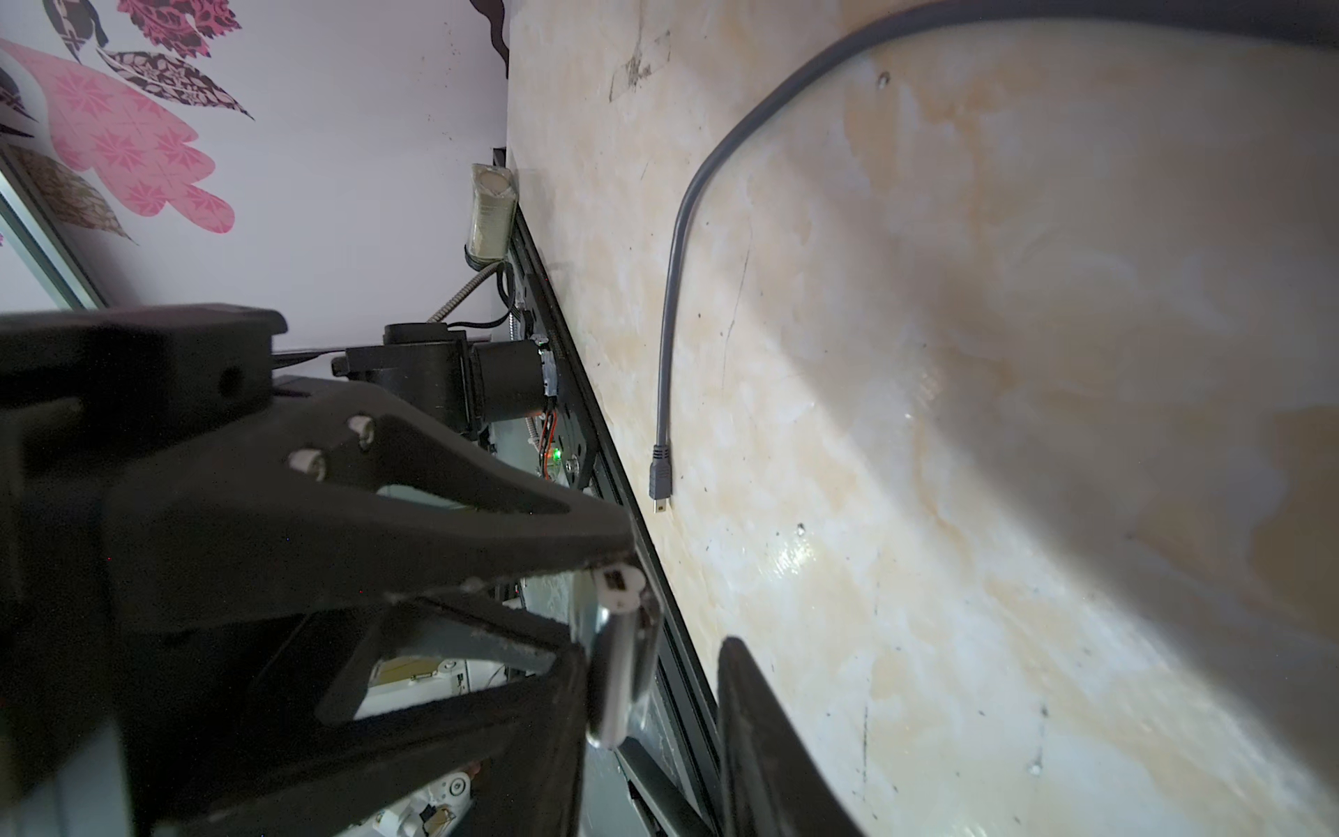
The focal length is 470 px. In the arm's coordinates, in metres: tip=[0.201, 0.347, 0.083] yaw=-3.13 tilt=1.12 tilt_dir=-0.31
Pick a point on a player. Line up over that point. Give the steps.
Player: at (615, 674)
Where the gripper would land: (898, 581)
Gap right in the image ~ 0.002 m
Gap up in the image ~ 0.003 m
Image right, in the arm's axes = (cos(yaw), sin(yaw)) = (cos(-3.13), sin(-3.13)) = (-1.000, -0.012)
Image up, in the arm's axes = (-sin(yaw), cos(yaw)) = (0.012, -1.000)
Move = gap right * image right + gap up * image up = 0.002 * (-1.000, -0.012) + 0.003 * (0.012, -1.000) = (-0.002, -0.003) m
Target = tip + move = (0.201, 0.347) + (-0.002, -0.003) = (0.199, 0.344) m
Length of the move = sqrt((-0.002)**2 + (-0.003)**2) = 0.004 m
Already lined up (within 0.02 m)? 0.004 < 0.02, so yes
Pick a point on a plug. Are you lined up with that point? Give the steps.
Plug: at (661, 487)
Where the gripper would land: (898, 581)
Gap right in the image ~ -0.130 m
Gap up in the image ~ -0.015 m (measured in the arm's xy plane; from this camera angle, the point appears above the landing spot)
Image right, in the arm's axes = (cos(yaw), sin(yaw)) = (cos(-3.13), sin(-3.13)) = (-1.000, -0.012)
Image up, in the arm's axes = (-sin(yaw), cos(yaw)) = (0.012, -1.000)
Move = gap right * image right + gap up * image up = -0.130 * (-1.000, -0.012) + (-0.015) * (0.012, -1.000) = (0.130, 0.017) m
Target = tip + move = (0.201, 0.347) + (0.130, 0.017) = (0.331, 0.364) m
Length of the move = sqrt(0.130**2 + 0.017**2) = 0.131 m
Lined up (within 0.02 m)? 0.131 >= 0.02, so no
